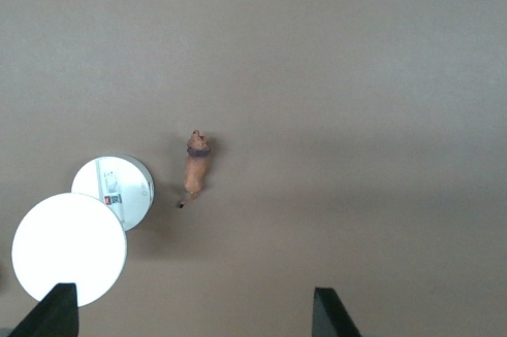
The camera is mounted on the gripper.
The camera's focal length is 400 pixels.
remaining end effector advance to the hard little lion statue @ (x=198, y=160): 39.7 centimeters
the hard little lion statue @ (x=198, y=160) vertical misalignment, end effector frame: up 2.6 centimeters
